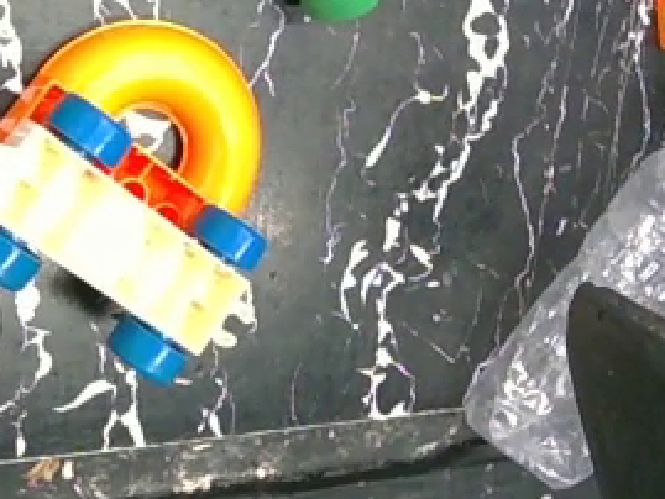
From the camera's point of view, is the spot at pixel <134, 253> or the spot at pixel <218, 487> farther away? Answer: spot at pixel <218, 487>
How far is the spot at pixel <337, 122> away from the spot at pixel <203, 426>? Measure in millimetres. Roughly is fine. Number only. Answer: 136
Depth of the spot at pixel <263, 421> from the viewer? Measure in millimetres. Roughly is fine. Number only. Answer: 416
